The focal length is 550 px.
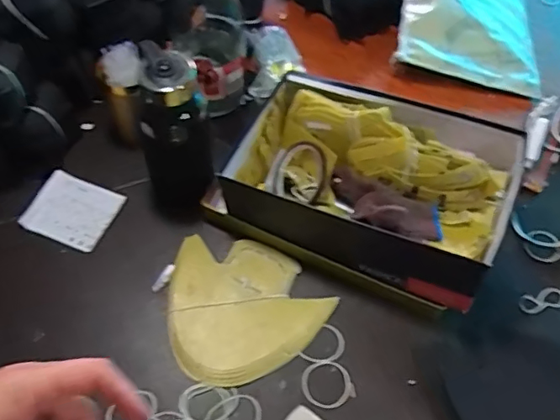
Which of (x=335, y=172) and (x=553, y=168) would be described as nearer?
(x=335, y=172)

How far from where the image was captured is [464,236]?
65.5 centimetres

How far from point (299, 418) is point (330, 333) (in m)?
0.107

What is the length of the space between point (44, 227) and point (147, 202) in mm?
137

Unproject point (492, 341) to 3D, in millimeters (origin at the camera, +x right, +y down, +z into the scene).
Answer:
(256, 159, 666)

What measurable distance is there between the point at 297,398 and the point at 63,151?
45.9 centimetres

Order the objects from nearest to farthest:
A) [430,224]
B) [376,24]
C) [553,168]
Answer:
[430,224], [553,168], [376,24]

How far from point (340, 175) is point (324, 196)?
0.037m

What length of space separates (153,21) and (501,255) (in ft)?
1.927

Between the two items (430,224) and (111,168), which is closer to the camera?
(430,224)

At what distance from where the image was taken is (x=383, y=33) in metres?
0.933

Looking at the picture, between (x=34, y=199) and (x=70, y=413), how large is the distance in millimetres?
476

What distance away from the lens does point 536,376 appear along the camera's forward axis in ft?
2.129

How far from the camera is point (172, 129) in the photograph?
0.640 meters

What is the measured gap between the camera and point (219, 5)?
80.4cm

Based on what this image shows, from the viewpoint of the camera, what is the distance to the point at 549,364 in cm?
65.8

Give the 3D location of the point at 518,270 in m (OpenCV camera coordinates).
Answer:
(0.313, 0.080, 0.725)

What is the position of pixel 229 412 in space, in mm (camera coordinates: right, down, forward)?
(-57, 228, 620)

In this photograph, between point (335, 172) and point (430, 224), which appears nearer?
point (430, 224)

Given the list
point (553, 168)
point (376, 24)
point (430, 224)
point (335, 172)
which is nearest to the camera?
point (430, 224)

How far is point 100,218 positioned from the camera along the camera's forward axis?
746mm

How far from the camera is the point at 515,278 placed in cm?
71.7

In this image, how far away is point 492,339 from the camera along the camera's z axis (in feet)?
2.186
